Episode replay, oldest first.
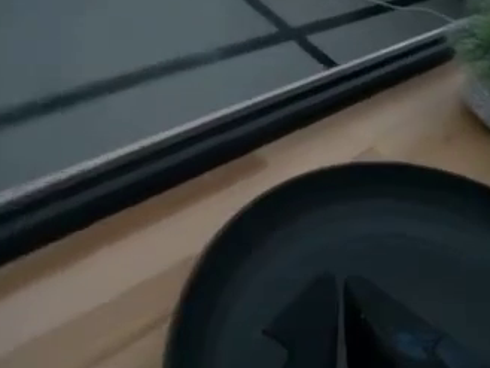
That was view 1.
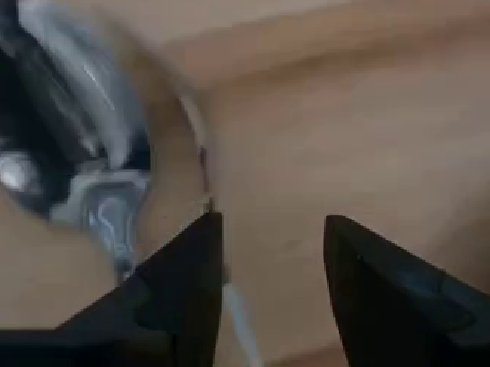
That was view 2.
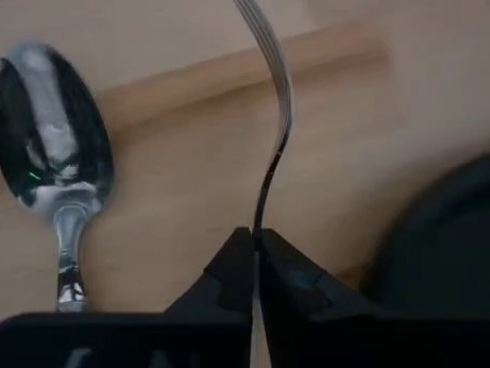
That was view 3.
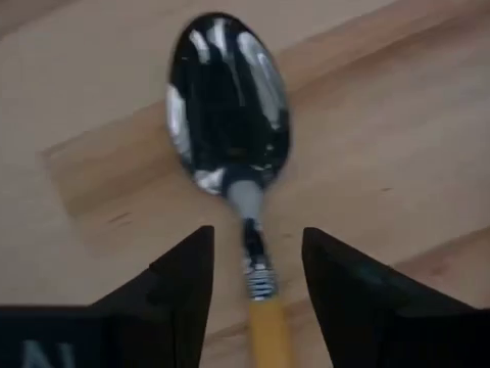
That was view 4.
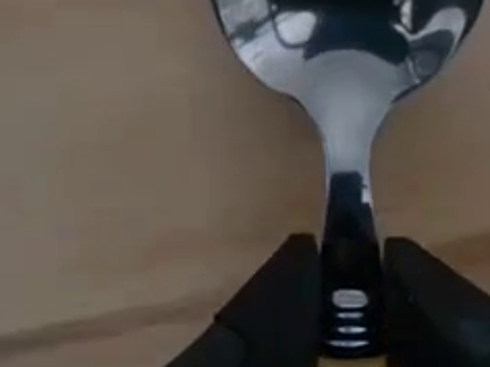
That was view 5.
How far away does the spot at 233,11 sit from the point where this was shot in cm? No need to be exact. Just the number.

10

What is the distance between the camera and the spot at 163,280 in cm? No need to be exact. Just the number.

12

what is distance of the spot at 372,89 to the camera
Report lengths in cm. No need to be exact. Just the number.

10

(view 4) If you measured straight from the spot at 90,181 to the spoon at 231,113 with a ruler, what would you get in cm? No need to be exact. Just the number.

6

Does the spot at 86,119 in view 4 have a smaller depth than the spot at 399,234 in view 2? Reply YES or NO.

YES.

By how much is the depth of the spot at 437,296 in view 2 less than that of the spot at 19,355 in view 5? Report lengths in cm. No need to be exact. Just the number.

6

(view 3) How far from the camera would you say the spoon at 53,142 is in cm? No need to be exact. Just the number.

11

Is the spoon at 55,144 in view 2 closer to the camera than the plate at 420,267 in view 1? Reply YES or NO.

YES.

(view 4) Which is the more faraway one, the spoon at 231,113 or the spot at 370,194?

spot at 370,194

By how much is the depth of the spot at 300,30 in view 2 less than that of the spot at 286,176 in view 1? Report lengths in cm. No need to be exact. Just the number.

15

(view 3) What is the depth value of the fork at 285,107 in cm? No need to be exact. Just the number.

13

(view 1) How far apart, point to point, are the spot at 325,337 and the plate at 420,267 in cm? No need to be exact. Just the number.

20

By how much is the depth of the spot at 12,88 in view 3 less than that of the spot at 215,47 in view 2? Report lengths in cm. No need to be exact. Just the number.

3

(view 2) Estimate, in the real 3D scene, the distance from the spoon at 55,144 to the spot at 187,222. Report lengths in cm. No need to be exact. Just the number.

4

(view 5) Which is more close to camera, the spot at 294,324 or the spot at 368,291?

spot at 294,324

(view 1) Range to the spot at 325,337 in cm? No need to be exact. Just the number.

7

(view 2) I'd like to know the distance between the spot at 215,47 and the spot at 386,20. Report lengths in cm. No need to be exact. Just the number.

5

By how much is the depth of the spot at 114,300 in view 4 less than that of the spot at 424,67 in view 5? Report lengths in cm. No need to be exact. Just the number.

4

